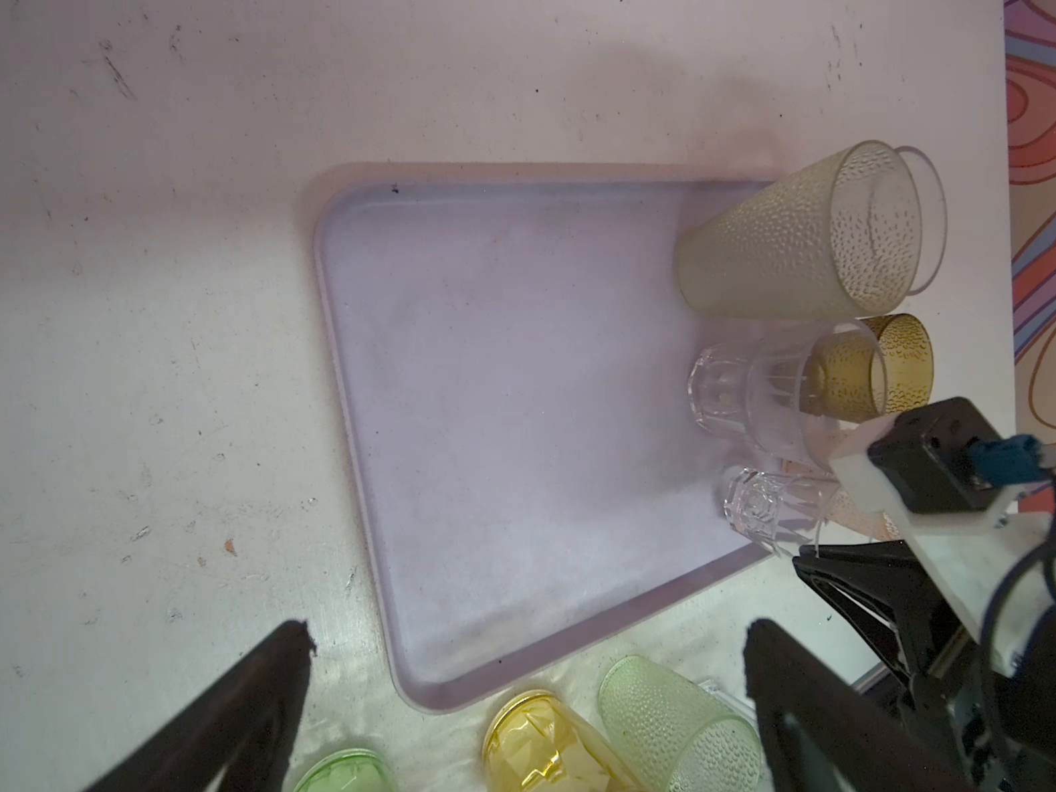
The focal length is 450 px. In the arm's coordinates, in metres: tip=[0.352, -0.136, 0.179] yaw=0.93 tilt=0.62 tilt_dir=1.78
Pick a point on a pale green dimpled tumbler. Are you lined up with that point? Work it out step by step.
Pale green dimpled tumbler: pixel (690, 748)
Going straight down, the gripper lands at: (396, 491)
Offset right in the image ≈ 0.139 m
Offset up in the image ≈ -0.128 m
Image right, in the arm's axes = (cos(yaw), sin(yaw)) = (cos(0.93), sin(0.93)) = (0.598, 0.802)
Image up, in the arm's axes = (-sin(yaw), cos(yaw)) = (-0.802, 0.598)
Move = offset right × image right + offset up × image up = 0.139 × (0.598, 0.802) + (-0.128) × (-0.802, 0.598) = (0.186, 0.035) m
New position = tip + move = (0.352, -0.136) + (0.186, 0.035) = (0.538, -0.101) m
Distance to move = √(0.186² + 0.035²) = 0.189 m
Lined up (within 0.02 m)? 0.189 ≥ 0.02, so no
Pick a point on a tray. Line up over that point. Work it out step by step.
Tray: pixel (516, 332)
Going straight down, the gripper lands at: (396, 491)
Offset right in the image ≈ 0.070 m
Offset up in the image ≈ 0.082 m
Image right, in the arm's axes = (cos(yaw), sin(yaw)) = (cos(0.93), sin(0.93)) = (0.598, 0.802)
Image up, in the arm's axes = (-sin(yaw), cos(yaw)) = (-0.802, 0.598)
Move = offset right × image right + offset up × image up = 0.070 × (0.598, 0.802) + 0.082 × (-0.802, 0.598) = (-0.024, 0.105) m
New position = tip + move = (0.352, -0.136) + (-0.024, 0.105) = (0.328, -0.031) m
Distance to move = √((-0.024)² + 0.105²) = 0.108 m
Lined up already (within 0.02 m)? 0.108 ≥ 0.02, so no
